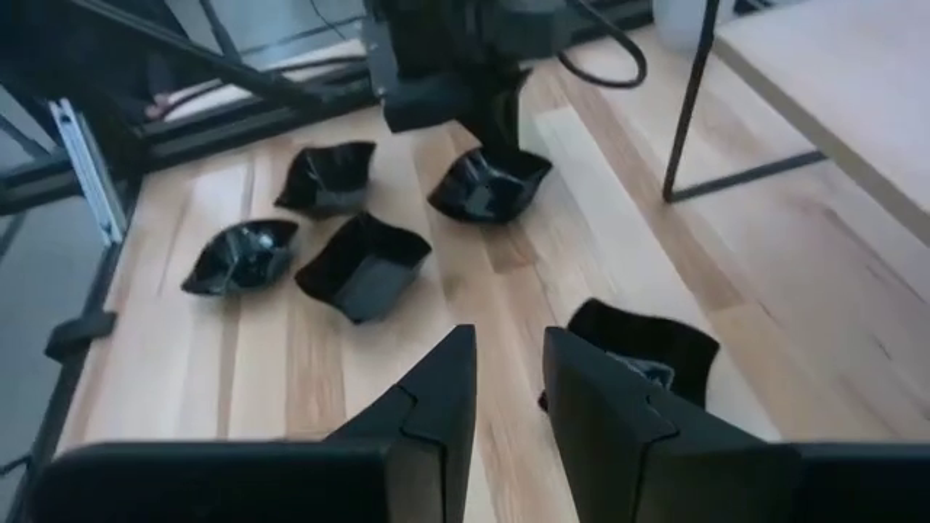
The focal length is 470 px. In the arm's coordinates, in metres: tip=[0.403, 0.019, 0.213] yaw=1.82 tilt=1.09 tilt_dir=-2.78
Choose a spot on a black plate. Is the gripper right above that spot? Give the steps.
Black plate: pixel (324, 191)
Where the gripper would land: below the image
Gap right in the image ≈ -0.181 m
Gap up in the image ≈ 0.290 m
Image right, in the arm's axes = (cos(yaw), sin(yaw)) = (cos(1.82), sin(1.82)) = (-0.247, 0.969)
Image up, in the arm's axes = (-sin(yaw), cos(yaw)) = (-0.969, -0.247)
Move = gap right × image right + gap up × image up = -0.181 × (-0.247, 0.969) + 0.290 × (-0.969, -0.247) = (-0.236, -0.247) m
Target = tip + move = (0.403, 0.019) + (-0.236, -0.247) = (0.167, -0.228) m
Length of the move = √((-0.236)² + (-0.247)²) = 0.342 m
Lined up (within 0.02 m)? 0.342 ≥ 0.02, so no
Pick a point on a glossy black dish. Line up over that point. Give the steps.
Glossy black dish: pixel (359, 275)
Where the gripper would land: below the image
Gap right in the image ≈ -0.139 m
Gap up in the image ≈ 0.195 m
Image right, in the arm's axes = (cos(yaw), sin(yaw)) = (cos(1.82), sin(1.82)) = (-0.247, 0.969)
Image up, in the arm's axes = (-sin(yaw), cos(yaw)) = (-0.969, -0.247)
Move = gap right × image right + gap up × image up = -0.139 × (-0.247, 0.969) + 0.195 × (-0.969, -0.247) = (-0.155, -0.183) m
Target = tip + move = (0.403, 0.019) + (-0.155, -0.183) = (0.248, -0.164) m
Length of the move = √((-0.155)² + (-0.183)²) = 0.240 m
Lined up before moving (within 0.02 m)? 0.240 ≥ 0.02, so no
